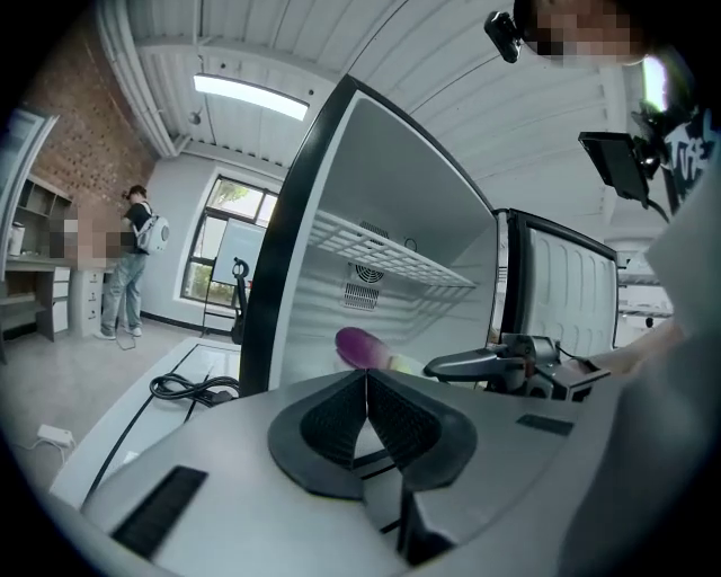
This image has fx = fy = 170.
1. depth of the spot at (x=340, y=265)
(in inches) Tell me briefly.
The distance between the lens and the spot at (x=340, y=265) is 13.9 in.
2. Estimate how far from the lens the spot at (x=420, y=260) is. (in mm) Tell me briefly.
Along the camera's viewing axis, the spot at (x=420, y=260) is 238 mm out.
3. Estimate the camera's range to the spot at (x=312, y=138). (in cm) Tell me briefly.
Measured from the camera, the spot at (x=312, y=138) is 11.4 cm away.
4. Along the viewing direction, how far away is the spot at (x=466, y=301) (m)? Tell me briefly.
Relative to the camera, the spot at (x=466, y=301) sits at a depth of 0.351 m.
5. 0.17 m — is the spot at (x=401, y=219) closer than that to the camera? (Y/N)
N
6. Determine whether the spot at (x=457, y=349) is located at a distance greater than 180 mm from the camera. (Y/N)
Y
